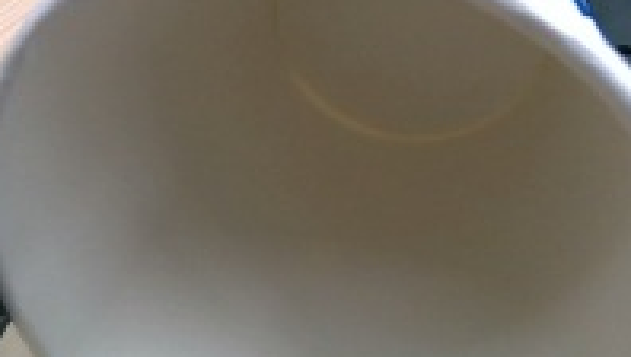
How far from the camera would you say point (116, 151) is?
8.1 cm

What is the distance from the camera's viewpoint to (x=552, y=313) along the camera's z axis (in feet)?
0.263

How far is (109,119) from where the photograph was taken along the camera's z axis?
7.8 centimetres

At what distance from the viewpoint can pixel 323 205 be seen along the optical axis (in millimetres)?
107

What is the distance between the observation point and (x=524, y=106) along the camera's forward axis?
9.2 centimetres

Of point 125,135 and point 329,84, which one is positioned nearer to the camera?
point 125,135

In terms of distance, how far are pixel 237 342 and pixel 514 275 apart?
35 millimetres

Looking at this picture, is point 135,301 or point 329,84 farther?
point 329,84

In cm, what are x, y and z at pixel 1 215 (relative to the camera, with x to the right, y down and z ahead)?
(-3.3, 0.4, 6.9)

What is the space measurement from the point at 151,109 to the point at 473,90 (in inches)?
1.79

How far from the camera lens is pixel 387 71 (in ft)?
0.358

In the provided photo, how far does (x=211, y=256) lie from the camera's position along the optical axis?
0.094m

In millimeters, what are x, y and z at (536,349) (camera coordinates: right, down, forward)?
(24, 19, 80)

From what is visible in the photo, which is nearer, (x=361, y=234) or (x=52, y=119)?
(x=52, y=119)

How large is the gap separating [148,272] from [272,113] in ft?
0.111

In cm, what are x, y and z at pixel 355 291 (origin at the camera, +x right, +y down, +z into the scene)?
(0.5, 1.5, 9.7)

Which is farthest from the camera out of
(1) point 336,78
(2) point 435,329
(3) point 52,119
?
(1) point 336,78

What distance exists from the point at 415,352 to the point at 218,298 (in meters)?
0.026

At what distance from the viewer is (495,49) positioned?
0.309 feet

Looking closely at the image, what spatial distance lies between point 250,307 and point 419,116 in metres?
0.041

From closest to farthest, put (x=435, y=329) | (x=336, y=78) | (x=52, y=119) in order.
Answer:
(x=52, y=119) < (x=435, y=329) < (x=336, y=78)

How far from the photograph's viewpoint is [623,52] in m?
0.117
